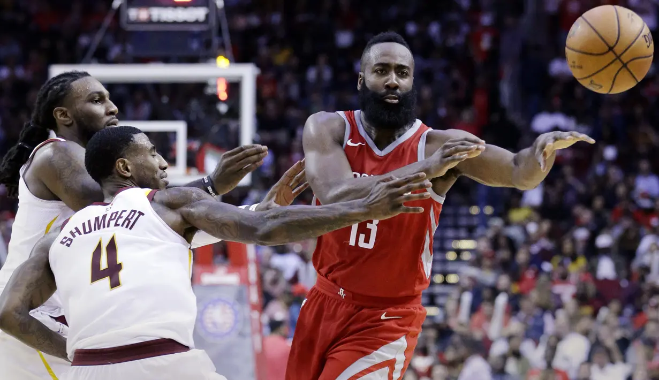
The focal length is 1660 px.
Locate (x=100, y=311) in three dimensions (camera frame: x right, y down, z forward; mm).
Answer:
(-982, 520, 7121)

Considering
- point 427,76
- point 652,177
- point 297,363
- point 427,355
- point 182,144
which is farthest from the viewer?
point 427,76

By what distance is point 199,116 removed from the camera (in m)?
20.8

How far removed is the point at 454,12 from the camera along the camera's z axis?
129 feet

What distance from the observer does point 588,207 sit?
30031 millimetres

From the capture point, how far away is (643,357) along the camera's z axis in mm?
22984

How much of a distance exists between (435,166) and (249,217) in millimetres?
1123

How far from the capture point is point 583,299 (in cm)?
2523

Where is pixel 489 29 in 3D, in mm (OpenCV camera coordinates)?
(3604, -3622, 37406)

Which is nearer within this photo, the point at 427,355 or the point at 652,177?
the point at 427,355

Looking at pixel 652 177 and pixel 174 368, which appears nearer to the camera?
pixel 174 368

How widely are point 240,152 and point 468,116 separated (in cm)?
2474

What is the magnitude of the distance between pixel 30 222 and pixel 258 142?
21.6m

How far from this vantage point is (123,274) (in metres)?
7.16

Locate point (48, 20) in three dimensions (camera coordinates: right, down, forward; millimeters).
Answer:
(-6698, -4038, 39594)

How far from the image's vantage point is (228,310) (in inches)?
853

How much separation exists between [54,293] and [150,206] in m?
1.36

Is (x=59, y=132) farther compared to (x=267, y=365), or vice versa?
(x=267, y=365)

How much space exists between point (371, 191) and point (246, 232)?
0.61 meters

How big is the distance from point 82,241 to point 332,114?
2.84 metres

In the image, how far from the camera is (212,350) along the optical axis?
21.3m

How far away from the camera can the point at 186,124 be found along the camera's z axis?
66.9 feet

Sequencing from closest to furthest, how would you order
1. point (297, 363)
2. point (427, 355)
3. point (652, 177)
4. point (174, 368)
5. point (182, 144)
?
point (174, 368) < point (297, 363) < point (182, 144) < point (427, 355) < point (652, 177)
